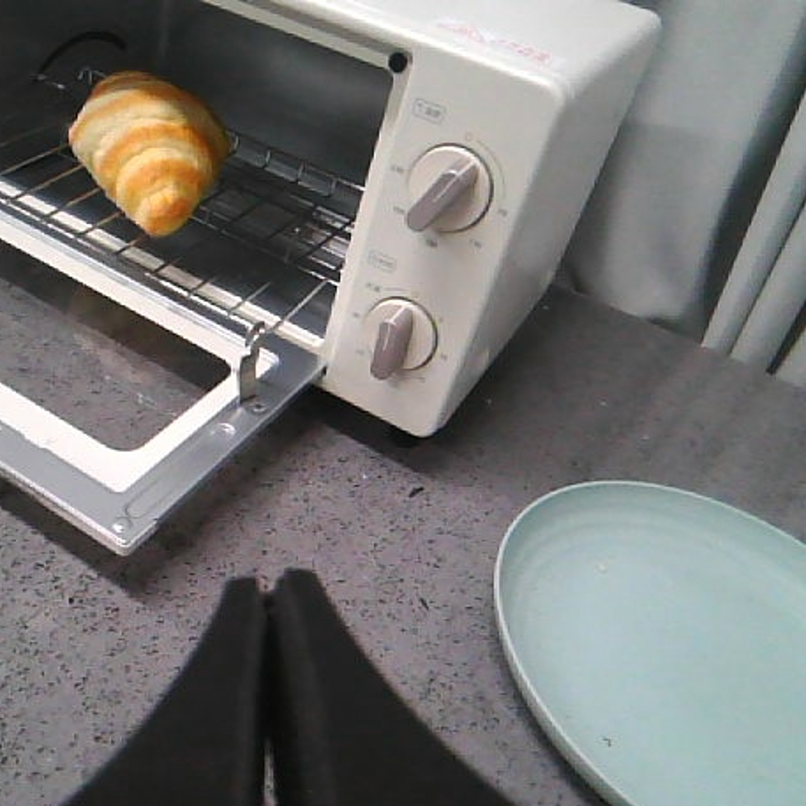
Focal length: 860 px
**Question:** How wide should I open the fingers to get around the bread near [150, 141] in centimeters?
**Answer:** 8.1 centimetres

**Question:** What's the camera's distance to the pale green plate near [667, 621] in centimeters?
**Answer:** 39.3 centimetres

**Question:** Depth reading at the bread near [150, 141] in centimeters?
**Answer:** 43.4 centimetres

